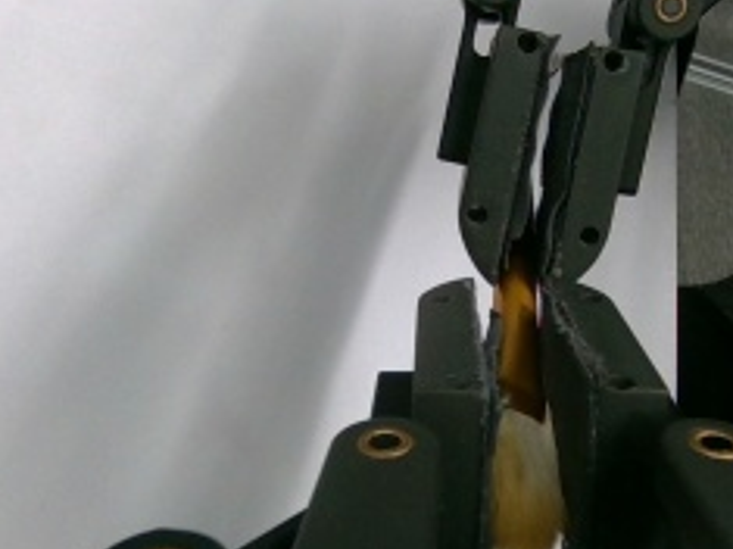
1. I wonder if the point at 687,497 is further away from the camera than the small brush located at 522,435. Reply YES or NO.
NO
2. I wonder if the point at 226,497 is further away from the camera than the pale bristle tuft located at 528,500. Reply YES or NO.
YES
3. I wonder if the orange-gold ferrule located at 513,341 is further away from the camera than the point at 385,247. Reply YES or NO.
NO
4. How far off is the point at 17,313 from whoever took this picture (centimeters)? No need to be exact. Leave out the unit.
22
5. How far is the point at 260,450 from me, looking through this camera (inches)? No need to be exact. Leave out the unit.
8
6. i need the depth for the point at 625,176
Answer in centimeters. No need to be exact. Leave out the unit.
11
